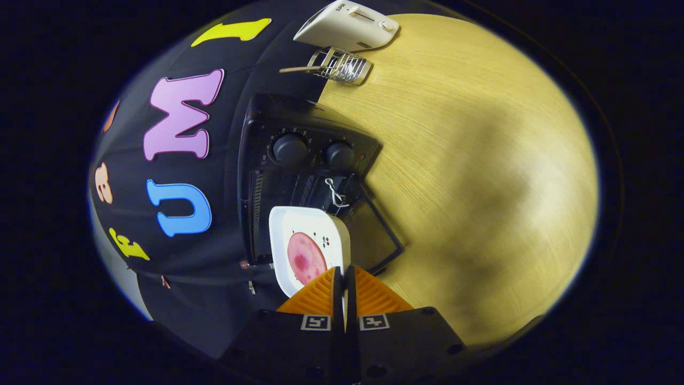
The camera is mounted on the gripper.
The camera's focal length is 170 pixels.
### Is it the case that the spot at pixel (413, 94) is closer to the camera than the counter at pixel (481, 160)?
No

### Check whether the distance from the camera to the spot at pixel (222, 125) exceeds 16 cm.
Yes

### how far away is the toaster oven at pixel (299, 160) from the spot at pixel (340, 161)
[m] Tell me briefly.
From the spot at pixel (340, 161) to the toaster oven at pixel (299, 160) it is 0.05 m.

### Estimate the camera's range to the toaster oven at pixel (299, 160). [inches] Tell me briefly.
The distance between the lens and the toaster oven at pixel (299, 160) is 7 in.

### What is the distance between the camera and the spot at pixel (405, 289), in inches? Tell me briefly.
The spot at pixel (405, 289) lies at roughly 9 in from the camera.

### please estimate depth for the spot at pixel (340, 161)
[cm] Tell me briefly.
The distance from the camera to the spot at pixel (340, 161) is 21 cm.

